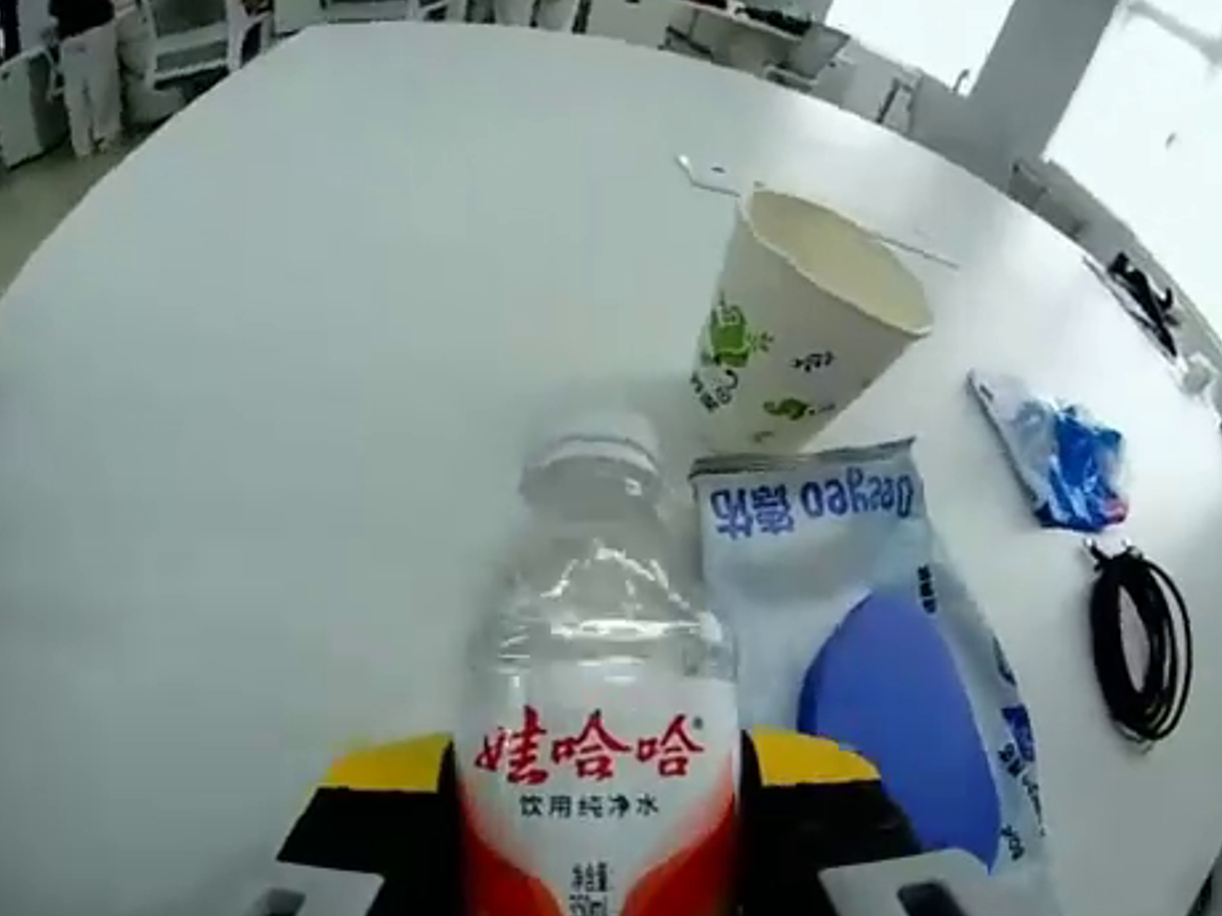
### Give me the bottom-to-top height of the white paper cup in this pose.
It stands 8.1 centimetres high.

